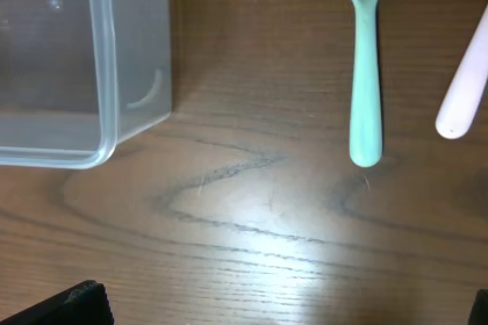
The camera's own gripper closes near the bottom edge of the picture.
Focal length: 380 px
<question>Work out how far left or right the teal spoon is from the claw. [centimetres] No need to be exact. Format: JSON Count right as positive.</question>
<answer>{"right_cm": 5}</answer>
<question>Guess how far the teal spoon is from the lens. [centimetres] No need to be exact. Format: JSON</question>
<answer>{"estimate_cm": 26}</answer>
